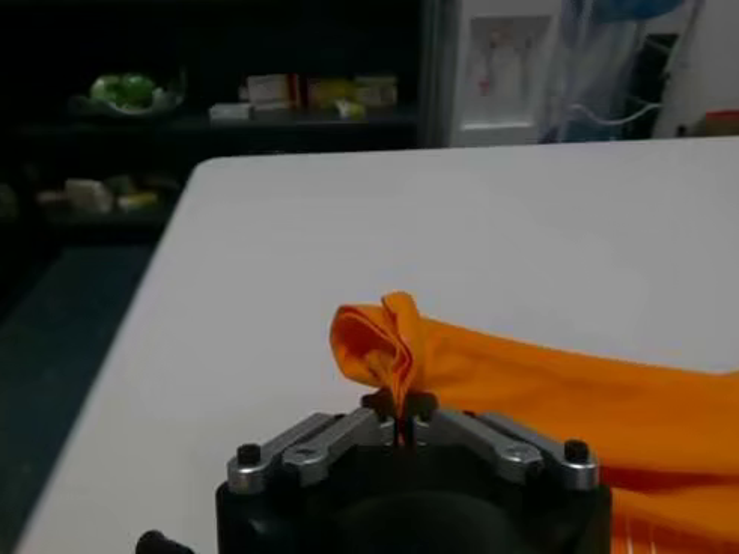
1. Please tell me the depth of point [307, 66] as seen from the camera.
177.2 centimeters
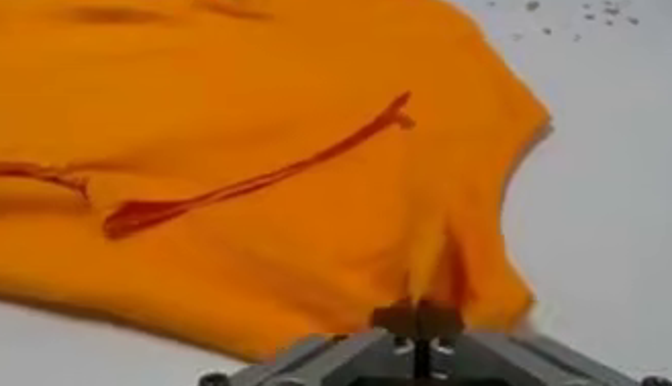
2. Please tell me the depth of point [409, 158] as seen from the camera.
31.7 centimeters
